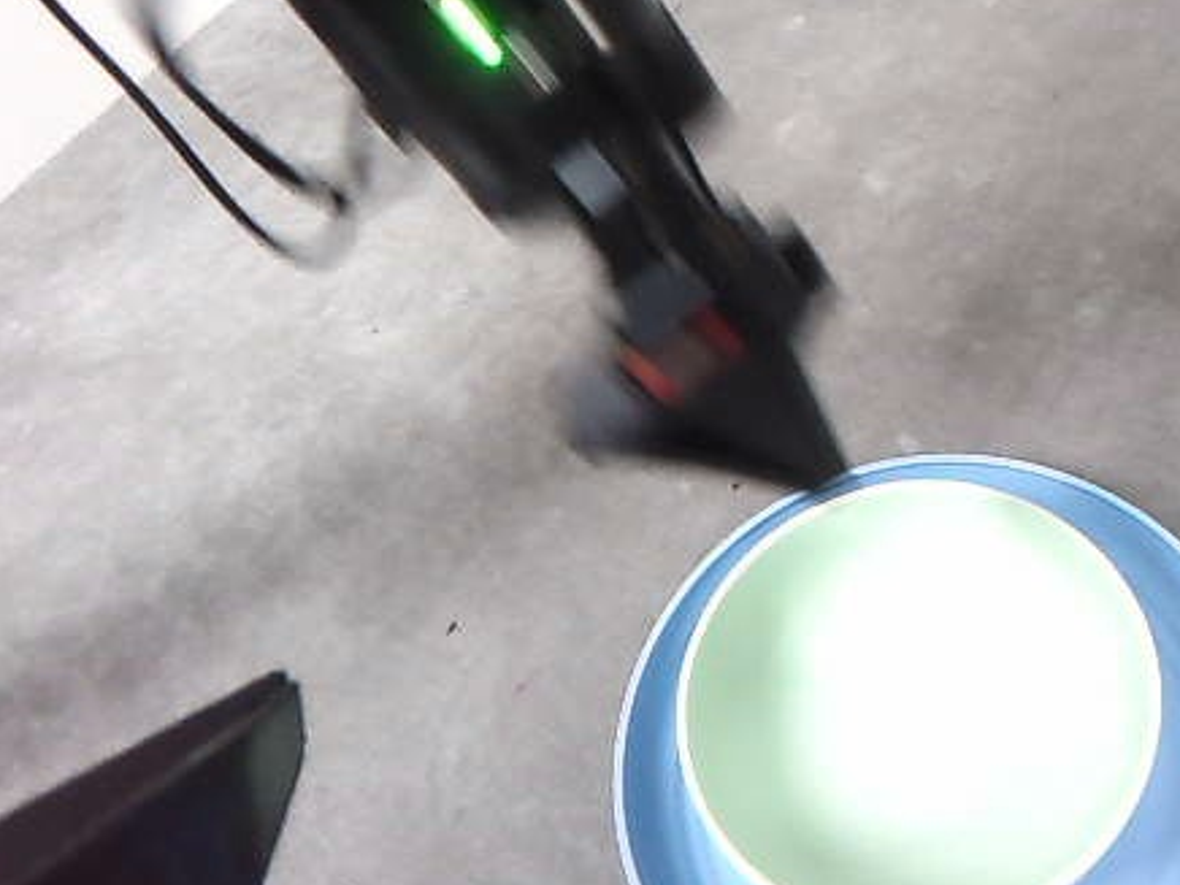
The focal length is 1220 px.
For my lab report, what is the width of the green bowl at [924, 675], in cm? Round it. I'd estimate 14 centimetres.
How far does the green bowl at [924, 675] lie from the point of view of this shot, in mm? 397 millimetres, roughly.
